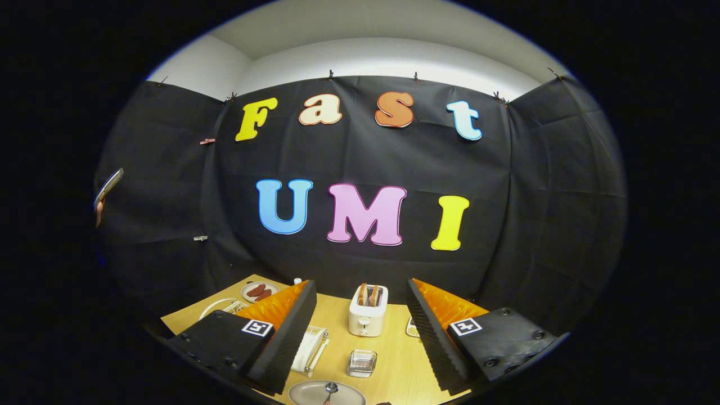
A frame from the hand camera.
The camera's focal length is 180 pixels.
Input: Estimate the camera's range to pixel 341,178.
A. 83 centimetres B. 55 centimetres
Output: A
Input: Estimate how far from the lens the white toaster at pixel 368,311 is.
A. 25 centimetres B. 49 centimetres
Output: B
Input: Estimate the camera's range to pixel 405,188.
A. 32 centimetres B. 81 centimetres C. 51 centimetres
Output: B
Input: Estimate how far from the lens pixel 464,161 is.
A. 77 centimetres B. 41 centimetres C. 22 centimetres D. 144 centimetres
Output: A
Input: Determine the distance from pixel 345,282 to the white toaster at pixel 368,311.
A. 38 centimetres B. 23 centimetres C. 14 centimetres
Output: A
